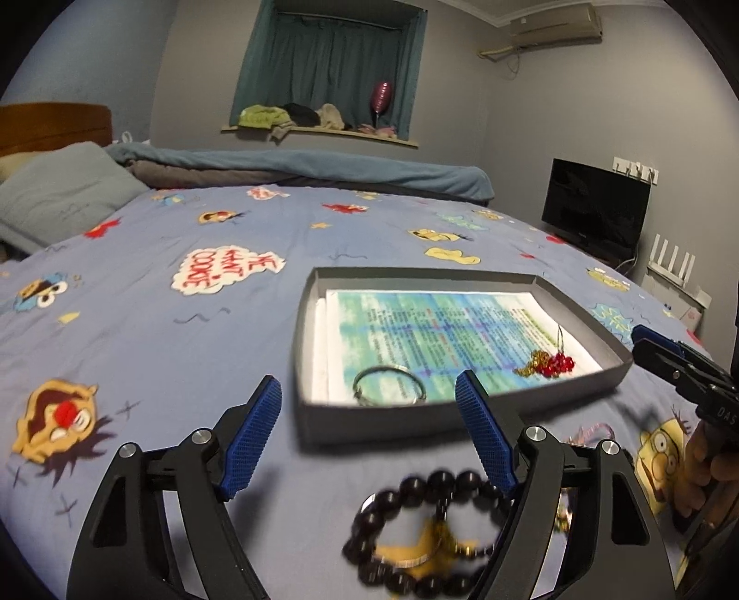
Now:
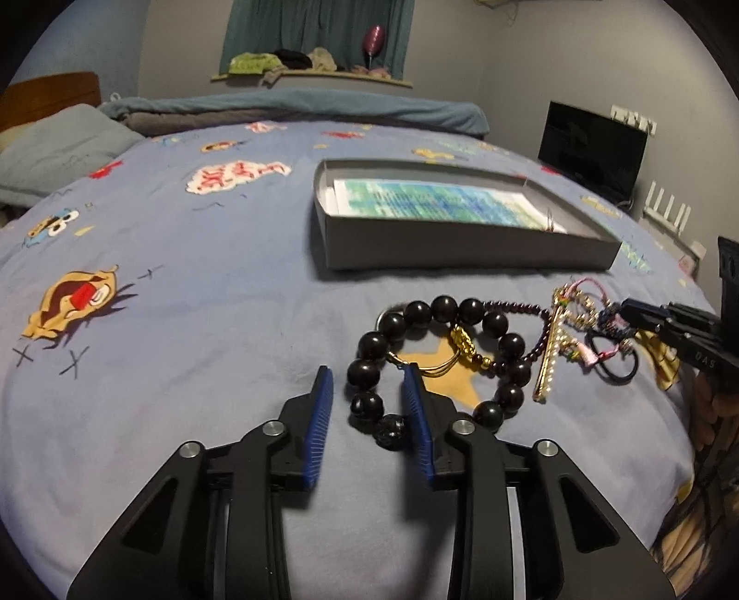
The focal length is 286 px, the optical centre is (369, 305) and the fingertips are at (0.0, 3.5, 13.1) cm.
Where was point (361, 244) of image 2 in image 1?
[344, 425]
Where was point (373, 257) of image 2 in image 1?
[357, 433]
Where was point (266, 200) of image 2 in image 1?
[250, 317]
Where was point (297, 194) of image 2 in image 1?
[284, 310]
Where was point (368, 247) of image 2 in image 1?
[352, 427]
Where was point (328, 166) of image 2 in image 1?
[319, 275]
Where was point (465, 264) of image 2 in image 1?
[459, 427]
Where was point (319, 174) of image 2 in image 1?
[310, 284]
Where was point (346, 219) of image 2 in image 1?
[324, 407]
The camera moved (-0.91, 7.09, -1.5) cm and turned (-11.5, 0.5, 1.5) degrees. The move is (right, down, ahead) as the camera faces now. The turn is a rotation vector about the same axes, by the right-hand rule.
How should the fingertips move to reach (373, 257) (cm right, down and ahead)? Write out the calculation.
Match in image 1: (357, 433)
Lens distortion: too large to triangulate
Depth ≈ 17.4 cm
Right of the camera = (x - centre x) × depth / focal length = (373 - 369) × 17.4 / 286 = 0.2 cm
Down from the camera = (y - centre y) × depth / focal length = (257 - 305) × 17.4 / 286 = -2.9 cm
Offset = (right, down, depth) - fingertips = (0.2, -2.9, 17.4) - (0.0, 3.5, 13.1) = (0.2, -6.4, 4.3) cm
If I closed now, would that point be between the fingertips? no
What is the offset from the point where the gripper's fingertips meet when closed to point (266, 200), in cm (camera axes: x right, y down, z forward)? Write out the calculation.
Match in image 1: (250, 317)
Lens distortion: too large to triangulate
Depth ≈ 26.4 cm
Right of the camera ≈ -10.5 cm
Down from the camera ≈ -10.7 cm
Offset = (right, down, depth) - fingertips = (-10.5, -10.7, 26.4) - (0.0, 3.5, 13.1) = (-10.5, -14.2, 13.3) cm
If I closed now, would that point be between the fingertips? no
